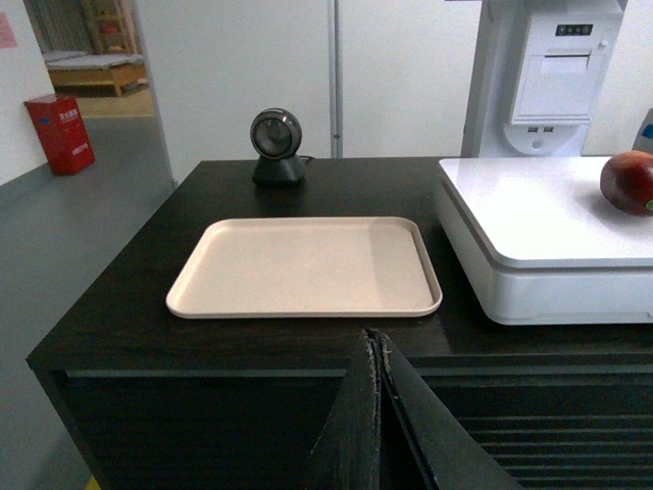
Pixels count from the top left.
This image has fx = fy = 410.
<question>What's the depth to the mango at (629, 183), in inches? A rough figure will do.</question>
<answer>Approx. 16 inches.</answer>
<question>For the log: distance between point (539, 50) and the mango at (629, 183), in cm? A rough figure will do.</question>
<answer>Approx. 26 centimeters.</answer>
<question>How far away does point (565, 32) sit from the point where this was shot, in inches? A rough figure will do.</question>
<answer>Approx. 22 inches.</answer>
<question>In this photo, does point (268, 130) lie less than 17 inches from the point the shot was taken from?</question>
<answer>No.</answer>
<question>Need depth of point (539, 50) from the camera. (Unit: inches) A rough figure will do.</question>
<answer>Approx. 22 inches.</answer>
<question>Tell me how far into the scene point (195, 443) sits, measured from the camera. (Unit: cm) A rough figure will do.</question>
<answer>Approx. 44 centimeters.</answer>
